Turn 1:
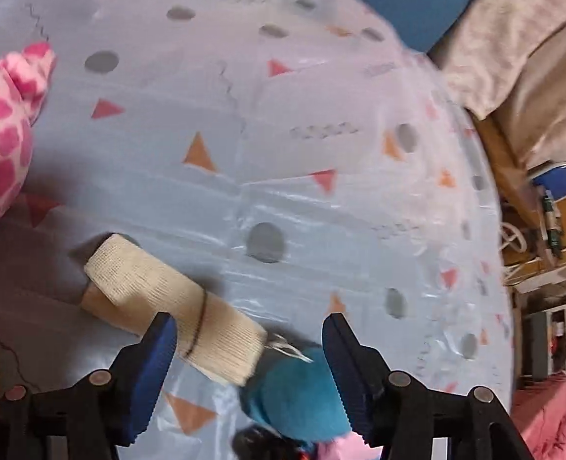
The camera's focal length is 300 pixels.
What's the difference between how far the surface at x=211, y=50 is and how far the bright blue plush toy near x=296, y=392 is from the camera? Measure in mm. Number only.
108
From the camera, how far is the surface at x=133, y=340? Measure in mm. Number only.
148
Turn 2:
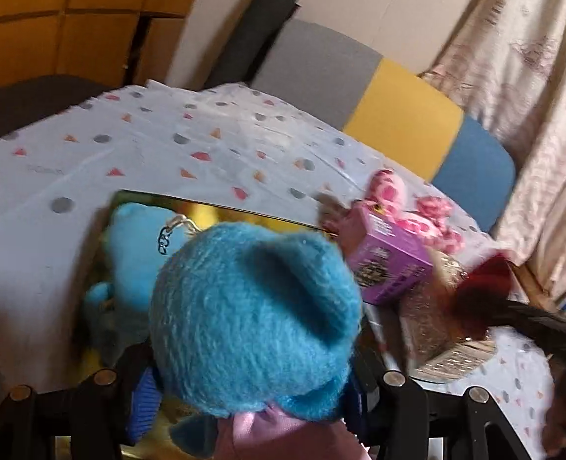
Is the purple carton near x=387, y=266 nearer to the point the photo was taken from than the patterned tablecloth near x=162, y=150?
yes
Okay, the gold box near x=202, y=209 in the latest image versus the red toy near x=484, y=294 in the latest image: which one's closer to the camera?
red toy
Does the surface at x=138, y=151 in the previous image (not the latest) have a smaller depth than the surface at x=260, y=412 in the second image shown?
no
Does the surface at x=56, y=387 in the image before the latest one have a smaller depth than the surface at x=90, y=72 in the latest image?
yes
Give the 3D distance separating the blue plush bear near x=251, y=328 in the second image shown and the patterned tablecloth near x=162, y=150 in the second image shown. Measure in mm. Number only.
467
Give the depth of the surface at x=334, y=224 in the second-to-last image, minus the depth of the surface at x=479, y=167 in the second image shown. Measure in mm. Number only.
-763
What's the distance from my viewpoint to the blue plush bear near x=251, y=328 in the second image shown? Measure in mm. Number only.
76
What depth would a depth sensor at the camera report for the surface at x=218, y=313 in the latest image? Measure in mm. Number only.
78
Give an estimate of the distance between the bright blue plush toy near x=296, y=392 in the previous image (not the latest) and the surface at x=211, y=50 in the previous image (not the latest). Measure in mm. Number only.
285
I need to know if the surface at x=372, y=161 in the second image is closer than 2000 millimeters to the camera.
yes
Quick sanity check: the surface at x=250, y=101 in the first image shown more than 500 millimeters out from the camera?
no
